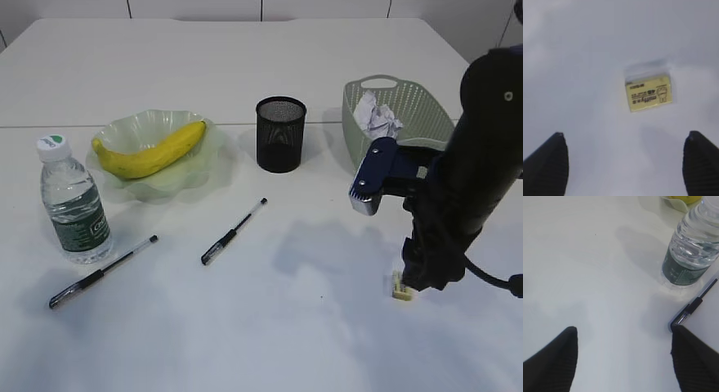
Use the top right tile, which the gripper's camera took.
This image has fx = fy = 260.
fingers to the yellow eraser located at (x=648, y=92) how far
0.072 m
